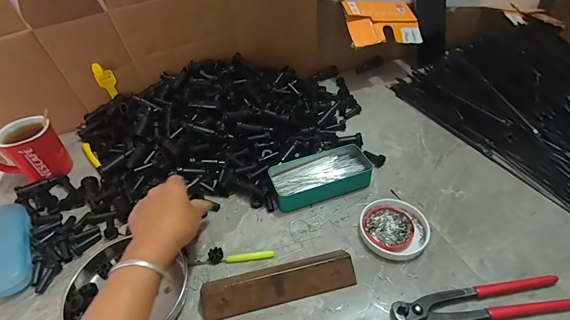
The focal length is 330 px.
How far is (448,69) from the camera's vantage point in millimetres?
689

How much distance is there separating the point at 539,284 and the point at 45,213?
688 millimetres

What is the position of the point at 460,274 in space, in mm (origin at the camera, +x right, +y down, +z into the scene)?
(218, 142, 413)

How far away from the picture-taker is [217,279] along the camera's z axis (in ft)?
1.374

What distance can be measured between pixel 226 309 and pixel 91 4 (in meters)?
0.526

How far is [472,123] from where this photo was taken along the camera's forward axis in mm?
607

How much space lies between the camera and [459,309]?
1.253ft

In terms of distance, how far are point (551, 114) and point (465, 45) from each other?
256 millimetres

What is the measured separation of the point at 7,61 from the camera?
0.577 m

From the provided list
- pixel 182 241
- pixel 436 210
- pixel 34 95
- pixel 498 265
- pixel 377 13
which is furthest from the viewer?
pixel 377 13

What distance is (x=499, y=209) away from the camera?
48.8 centimetres

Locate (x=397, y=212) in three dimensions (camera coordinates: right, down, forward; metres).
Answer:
(0.161, 0.075, 0.473)

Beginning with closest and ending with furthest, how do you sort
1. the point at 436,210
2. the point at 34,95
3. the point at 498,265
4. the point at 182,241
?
the point at 182,241
the point at 498,265
the point at 436,210
the point at 34,95

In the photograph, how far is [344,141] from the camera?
580 mm

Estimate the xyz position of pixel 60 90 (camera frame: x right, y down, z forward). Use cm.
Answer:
(-42.9, -13.4, 63.4)

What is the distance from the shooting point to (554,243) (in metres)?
0.444

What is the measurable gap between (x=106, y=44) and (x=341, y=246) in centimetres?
54.0

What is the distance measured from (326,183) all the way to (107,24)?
46.9 cm

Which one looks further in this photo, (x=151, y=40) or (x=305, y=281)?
(x=151, y=40)

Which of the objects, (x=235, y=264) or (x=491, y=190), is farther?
(x=491, y=190)

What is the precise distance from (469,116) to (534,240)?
257 millimetres

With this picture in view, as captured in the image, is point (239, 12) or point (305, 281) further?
point (239, 12)

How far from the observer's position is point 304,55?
72.1 centimetres
